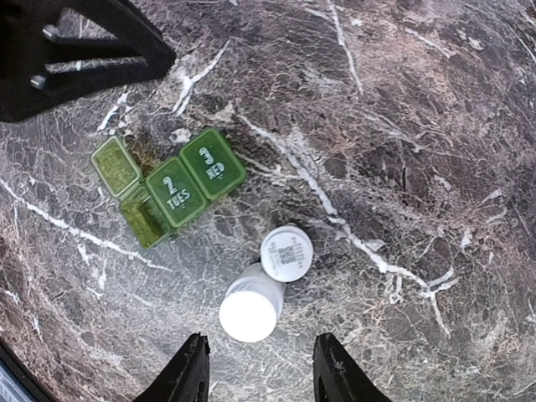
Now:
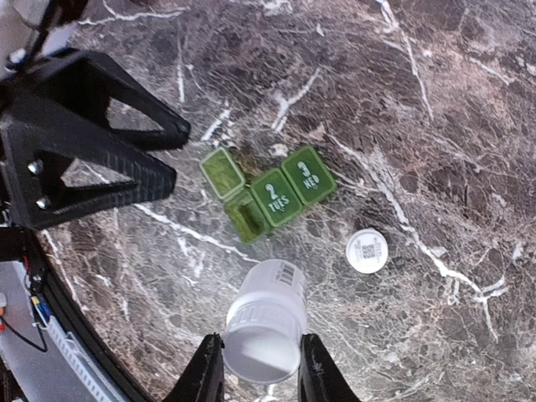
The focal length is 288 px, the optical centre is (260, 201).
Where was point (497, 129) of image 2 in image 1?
[438, 104]
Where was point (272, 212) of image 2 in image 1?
[171, 209]
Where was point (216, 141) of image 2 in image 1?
[112, 129]
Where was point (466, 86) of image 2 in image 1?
[402, 58]
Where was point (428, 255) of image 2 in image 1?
[363, 249]
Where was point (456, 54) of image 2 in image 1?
[389, 23]
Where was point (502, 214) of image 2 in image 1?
[446, 199]
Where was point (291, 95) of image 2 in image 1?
[196, 72]
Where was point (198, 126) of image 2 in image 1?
[94, 114]
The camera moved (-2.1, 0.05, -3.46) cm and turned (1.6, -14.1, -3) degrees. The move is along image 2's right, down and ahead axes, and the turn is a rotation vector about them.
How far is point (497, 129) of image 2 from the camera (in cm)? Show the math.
Same point in image 1: (438, 104)
Lens distortion: too large to triangulate
Depth by eye ≈ 17.5 cm
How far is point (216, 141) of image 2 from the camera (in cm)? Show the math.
Same point in image 1: (112, 129)
Lens distortion: too large to triangulate
Depth by eye ≈ 26.6 cm
